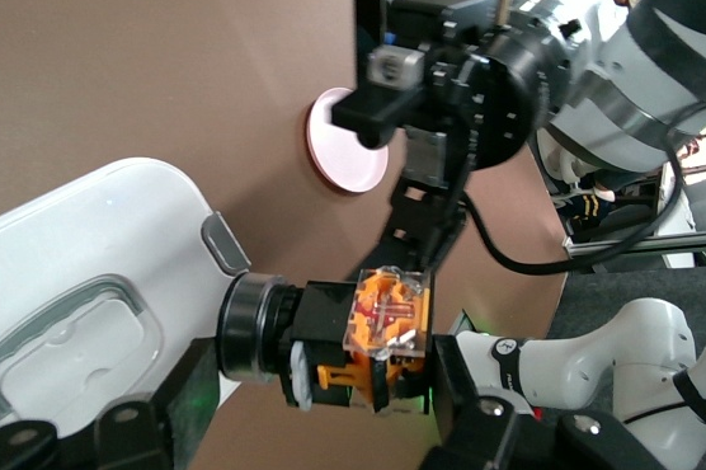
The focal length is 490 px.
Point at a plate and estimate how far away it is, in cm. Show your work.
Pixel: (353, 167)
Edge pixels: (315, 101), (371, 187)
Apparent size = √((371 − 315)² + (187 − 101)²) = 103 px
True size ≈ 18.4 cm
Distance from the camera = focal length × true size / apparent size = 490 × 18.4 / 103 = 87.5 cm
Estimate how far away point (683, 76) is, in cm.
30.7
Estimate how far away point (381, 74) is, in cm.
26.6
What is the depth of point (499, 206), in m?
1.242
